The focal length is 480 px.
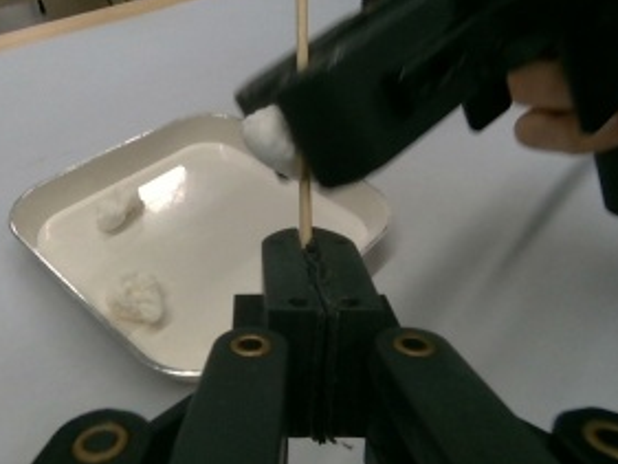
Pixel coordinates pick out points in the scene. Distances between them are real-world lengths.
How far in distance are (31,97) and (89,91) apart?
0.041 m

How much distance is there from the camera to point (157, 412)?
170 mm

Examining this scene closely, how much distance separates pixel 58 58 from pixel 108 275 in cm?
26.8

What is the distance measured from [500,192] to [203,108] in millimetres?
206

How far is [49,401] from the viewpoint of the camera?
0.547 feet

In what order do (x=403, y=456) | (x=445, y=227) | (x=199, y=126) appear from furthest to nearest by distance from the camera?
(x=199, y=126)
(x=445, y=227)
(x=403, y=456)

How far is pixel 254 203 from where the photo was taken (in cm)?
26.4

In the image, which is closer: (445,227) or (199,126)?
(445,227)

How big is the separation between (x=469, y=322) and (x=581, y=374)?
46mm

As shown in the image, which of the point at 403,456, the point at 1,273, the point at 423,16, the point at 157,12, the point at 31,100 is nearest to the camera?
the point at 403,456

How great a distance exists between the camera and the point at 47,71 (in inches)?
14.30

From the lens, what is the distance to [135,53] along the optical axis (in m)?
0.402

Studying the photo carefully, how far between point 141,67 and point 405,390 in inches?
15.31

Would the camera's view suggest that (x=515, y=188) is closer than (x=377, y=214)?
No

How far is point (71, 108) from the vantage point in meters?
0.323

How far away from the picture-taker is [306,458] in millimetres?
166

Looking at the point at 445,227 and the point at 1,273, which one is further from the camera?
the point at 445,227

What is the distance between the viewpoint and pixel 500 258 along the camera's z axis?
256 millimetres

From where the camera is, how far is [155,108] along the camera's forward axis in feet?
1.097

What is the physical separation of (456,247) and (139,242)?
16.3 centimetres

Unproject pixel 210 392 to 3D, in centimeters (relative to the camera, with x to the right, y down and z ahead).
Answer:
(-1.3, 2.1, 6.0)

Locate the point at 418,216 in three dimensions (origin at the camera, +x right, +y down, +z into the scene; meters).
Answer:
(0.060, -0.008, 0.274)

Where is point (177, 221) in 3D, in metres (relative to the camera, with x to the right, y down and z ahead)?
(-0.070, -0.006, 0.245)
